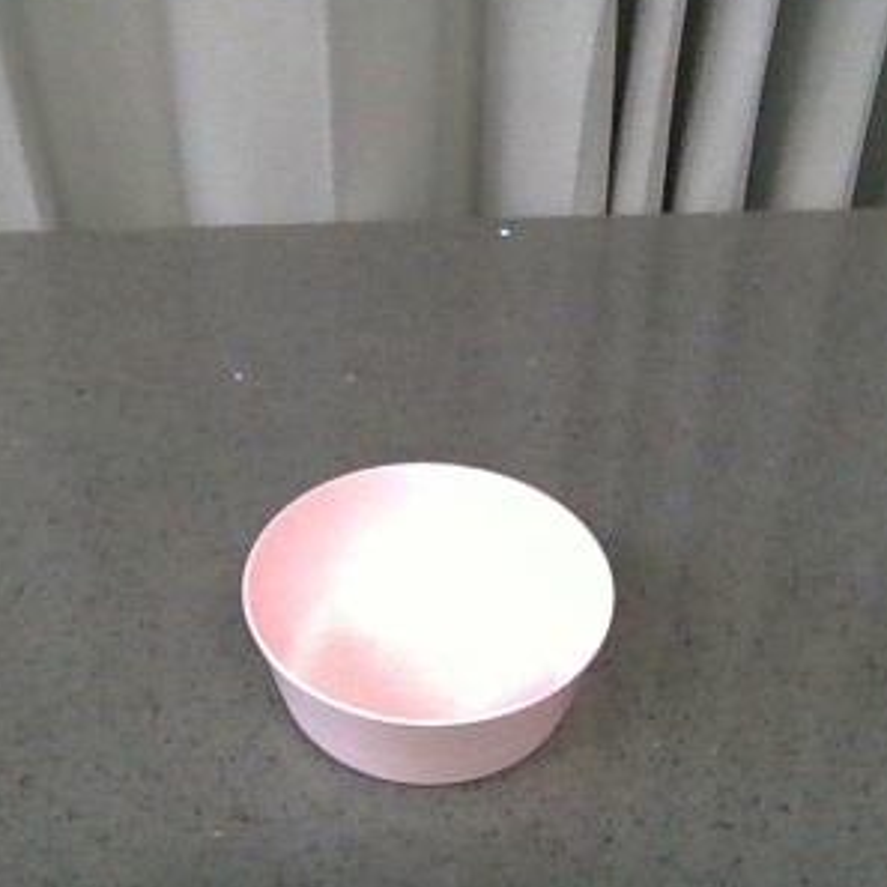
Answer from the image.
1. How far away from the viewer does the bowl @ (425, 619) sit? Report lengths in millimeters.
430
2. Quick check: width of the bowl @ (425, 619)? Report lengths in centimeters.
11.7
